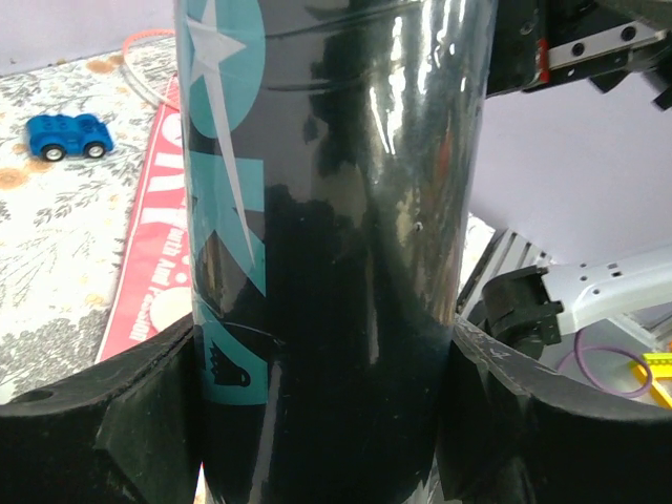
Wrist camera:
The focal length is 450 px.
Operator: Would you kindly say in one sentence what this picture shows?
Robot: A shiny dark green cylindrical object with teal and white markings is held up close to the camera between black gripper fingers, with a speckled surface and a few other items behind it.
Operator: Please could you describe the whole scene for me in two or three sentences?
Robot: A glossy, dark cylindrical object fills the middle of the view, held between two black gripper fingers. Behind it are a speckled surface with a blue toy car and a flat red item with white lettering. On the right are parts of what look like robot arms against a pale wall, with a purple loop and something yellow near the edge.
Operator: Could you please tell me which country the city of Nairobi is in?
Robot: Kenya
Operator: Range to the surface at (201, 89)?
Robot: 76 mm.
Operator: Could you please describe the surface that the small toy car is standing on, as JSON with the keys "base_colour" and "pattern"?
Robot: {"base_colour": "white", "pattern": "grey and tan speckles and blotches"}
